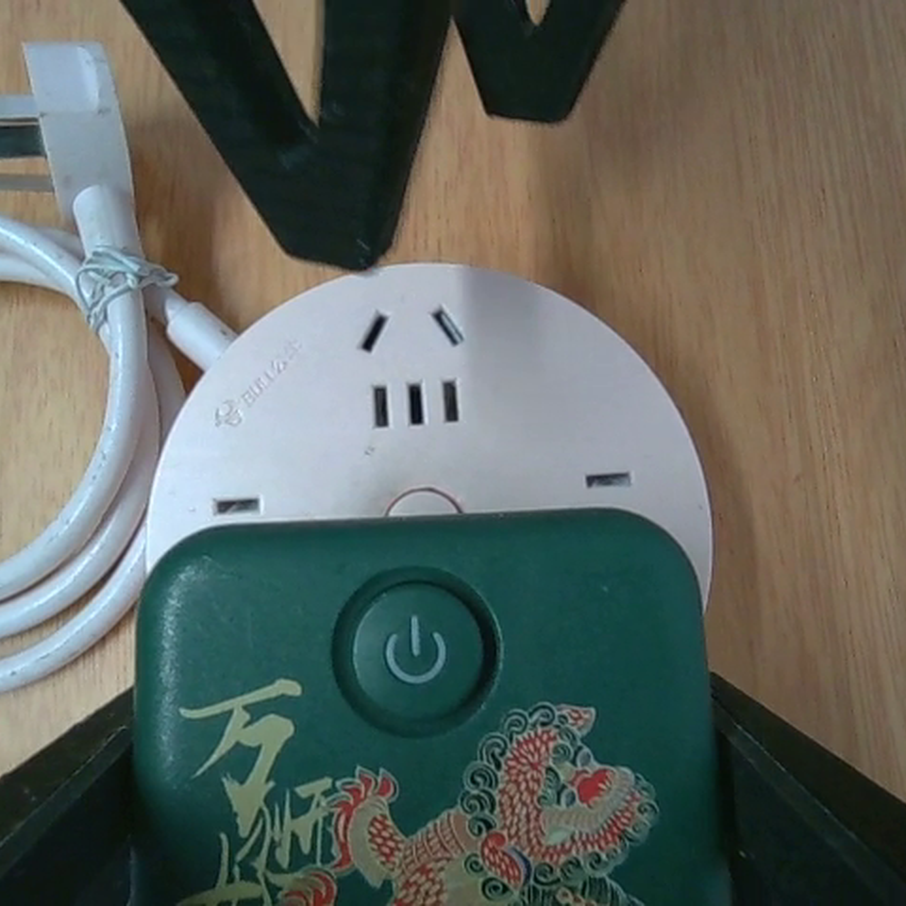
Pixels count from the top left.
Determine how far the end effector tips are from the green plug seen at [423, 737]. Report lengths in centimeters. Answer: roughly 2.8 centimetres
